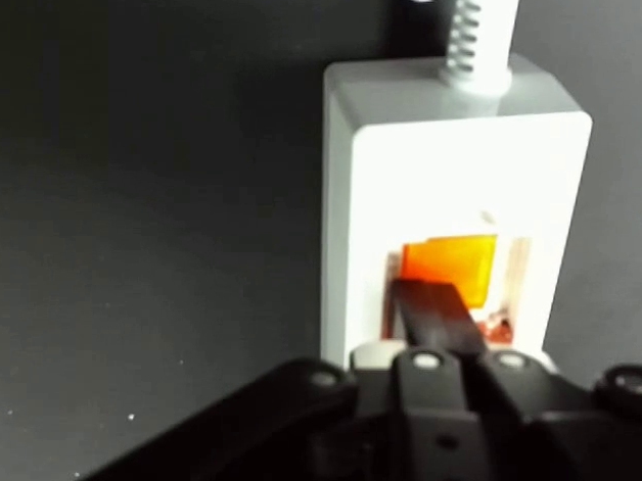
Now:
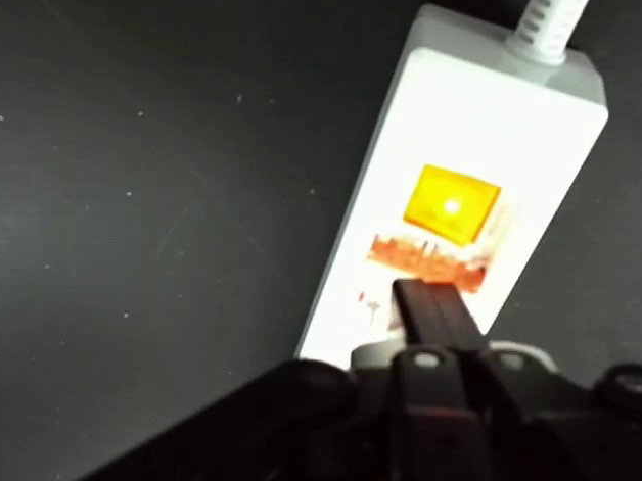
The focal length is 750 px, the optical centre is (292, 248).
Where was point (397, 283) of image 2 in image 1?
moved
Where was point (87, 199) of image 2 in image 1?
out of view
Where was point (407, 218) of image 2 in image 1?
out of view
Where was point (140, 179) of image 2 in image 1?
out of view
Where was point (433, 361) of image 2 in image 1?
on the gripper
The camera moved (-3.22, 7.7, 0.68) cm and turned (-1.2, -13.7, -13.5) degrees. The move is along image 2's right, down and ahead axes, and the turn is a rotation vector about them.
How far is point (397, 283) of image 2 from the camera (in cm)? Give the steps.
In image 1: it moved, so can't triangulate
Depth ≈ 16.5 cm
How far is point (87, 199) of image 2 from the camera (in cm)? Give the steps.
In image 1: out of view, so can't triangulate
Depth ≈ 27.3 cm
